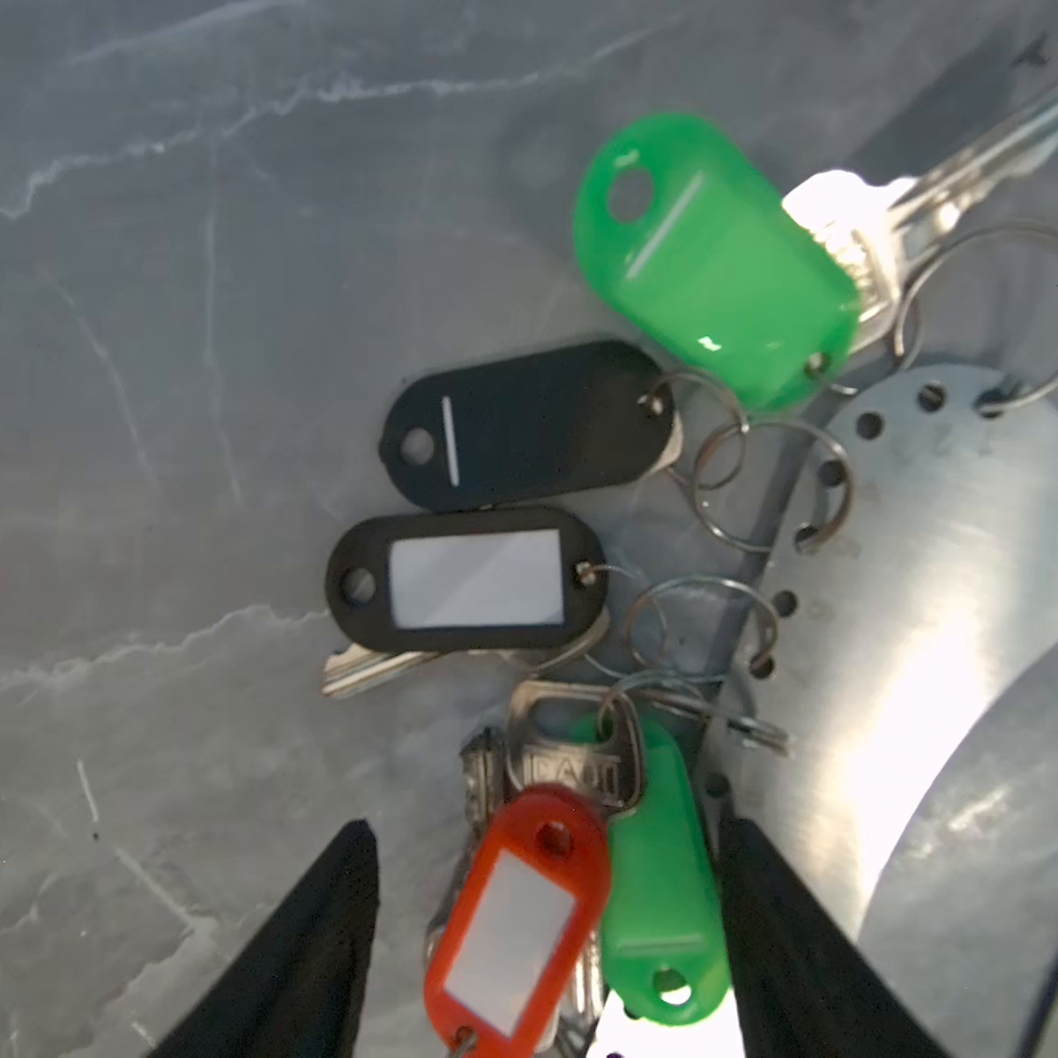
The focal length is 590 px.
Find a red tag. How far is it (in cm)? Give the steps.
Pixel: (540, 883)
Edges: (459, 896), (580, 950)
Span in pixels = √((580 − 459)² + (950 − 896)²) = 133 px
Physical span ≈ 2.1 cm
Distance from the camera = focal length × physical span / span in pixels = 590 × 2.1 / 133 = 9.3 cm
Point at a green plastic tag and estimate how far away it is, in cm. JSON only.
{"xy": [716, 273], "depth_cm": 8.3}
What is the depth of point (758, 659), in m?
0.10
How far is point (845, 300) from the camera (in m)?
0.09
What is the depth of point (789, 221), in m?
0.08
